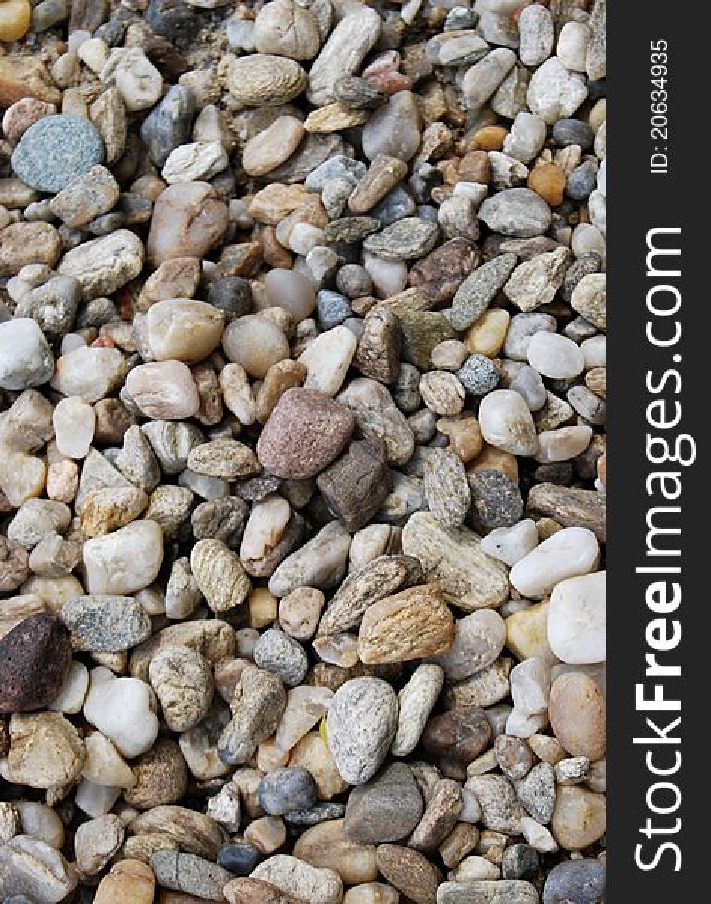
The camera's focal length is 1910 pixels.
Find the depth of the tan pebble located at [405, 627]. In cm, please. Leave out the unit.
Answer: 66.7
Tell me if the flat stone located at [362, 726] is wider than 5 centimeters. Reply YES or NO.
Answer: NO
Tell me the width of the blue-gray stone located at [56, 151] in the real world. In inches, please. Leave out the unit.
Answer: 1.1
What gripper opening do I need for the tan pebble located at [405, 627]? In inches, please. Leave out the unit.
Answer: 0.9
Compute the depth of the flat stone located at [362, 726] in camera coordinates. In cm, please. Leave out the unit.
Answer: 65.8
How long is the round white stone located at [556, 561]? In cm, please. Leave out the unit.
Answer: 3.3
